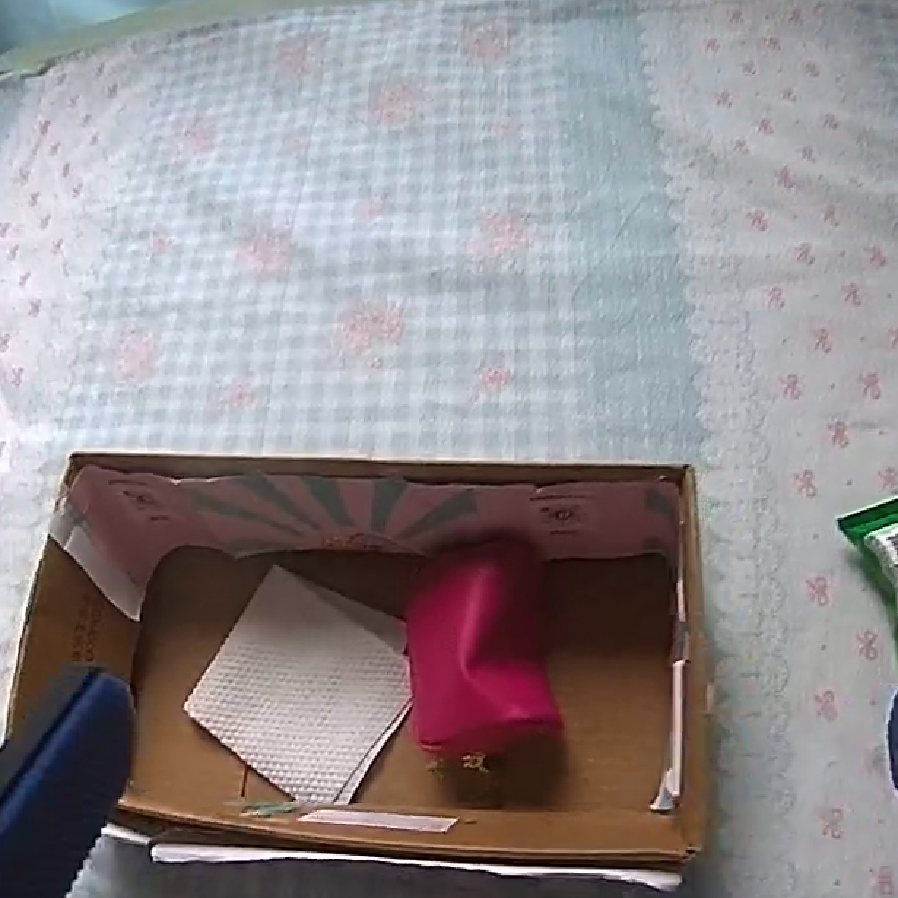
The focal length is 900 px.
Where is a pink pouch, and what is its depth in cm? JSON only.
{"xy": [484, 643], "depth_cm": 40.7}
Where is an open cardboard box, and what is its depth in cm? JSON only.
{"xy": [64, 635], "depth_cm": 41.1}
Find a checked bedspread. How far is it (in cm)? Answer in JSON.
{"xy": [432, 240], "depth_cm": 58.7}
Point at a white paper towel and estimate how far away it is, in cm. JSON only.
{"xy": [305, 687], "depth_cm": 45.3}
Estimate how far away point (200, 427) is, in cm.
54.7
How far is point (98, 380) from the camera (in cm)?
58.0
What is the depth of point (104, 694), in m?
0.102
